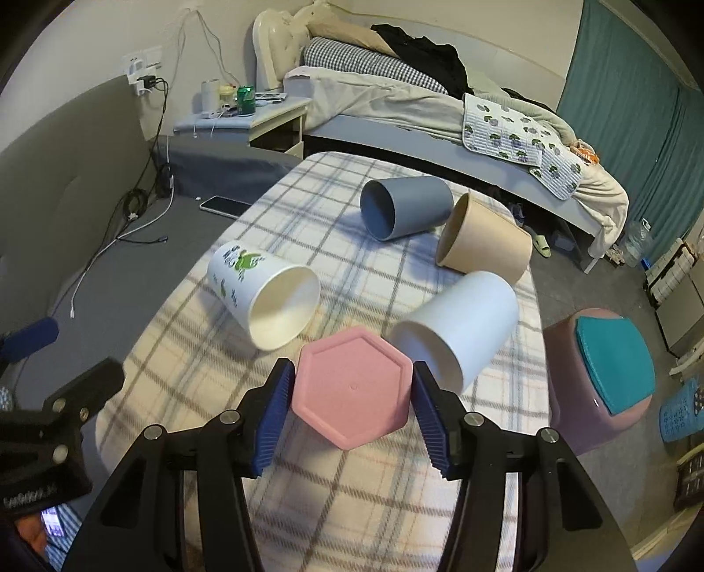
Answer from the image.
<question>Please report the distance between the lens and pixel x=530, y=164.</question>
<answer>938 millimetres.</answer>
<question>Tell me the distance between the camera and pixel x=550, y=301.</question>
<answer>1036 millimetres.</answer>
<question>please estimate depth for pixel x=352, y=313</question>
<answer>246 millimetres.</answer>
<question>Guess how far pixel x=188, y=186 is from the lens.</question>
<answer>657 millimetres.</answer>
<question>What's the distance to pixel x=159, y=278 from the camera position?</question>
<answer>480 millimetres.</answer>
<question>Could you tell me how far apart pixel x=159, y=278 and pixel x=277, y=335 really are?</question>
<answer>450 millimetres.</answer>
<question>what's the real distance pixel x=550, y=301 to pixel x=171, y=287</question>
<answer>1427 millimetres.</answer>
